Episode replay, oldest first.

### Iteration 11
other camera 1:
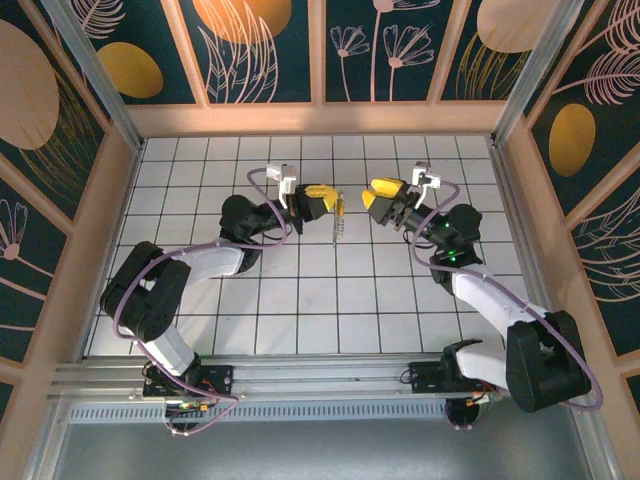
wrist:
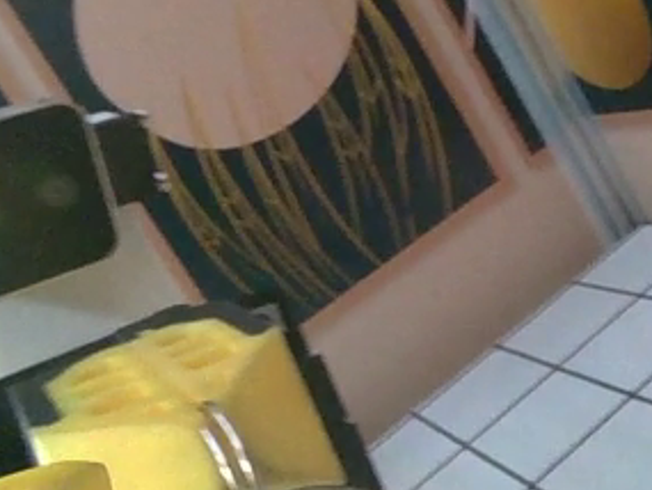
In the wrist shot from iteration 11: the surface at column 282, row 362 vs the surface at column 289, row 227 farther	The surface at column 289, row 227

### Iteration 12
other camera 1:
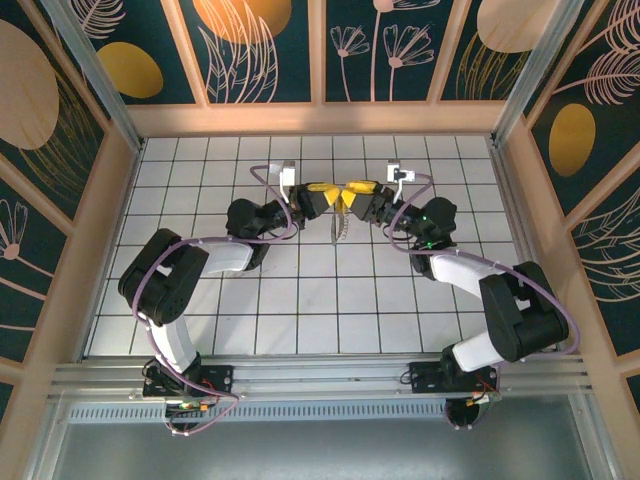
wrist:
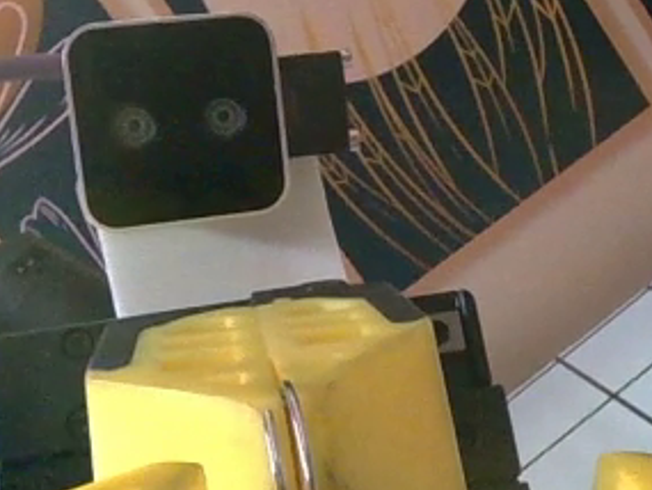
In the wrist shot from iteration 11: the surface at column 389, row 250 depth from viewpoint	87.1 centimeters
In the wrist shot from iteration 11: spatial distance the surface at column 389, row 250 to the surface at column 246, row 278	14.2 centimeters
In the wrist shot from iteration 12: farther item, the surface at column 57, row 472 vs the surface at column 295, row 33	The surface at column 295, row 33
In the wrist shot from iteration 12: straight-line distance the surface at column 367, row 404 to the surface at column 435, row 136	68.1 centimeters
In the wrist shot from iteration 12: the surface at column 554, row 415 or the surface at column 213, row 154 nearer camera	The surface at column 213, row 154
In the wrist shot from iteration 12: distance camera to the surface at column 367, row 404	11.5 centimeters
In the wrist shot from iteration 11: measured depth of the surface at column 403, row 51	86.2 centimeters
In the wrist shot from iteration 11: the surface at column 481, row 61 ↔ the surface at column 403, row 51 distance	8.4 centimeters
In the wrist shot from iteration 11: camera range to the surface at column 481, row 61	88.6 centimeters
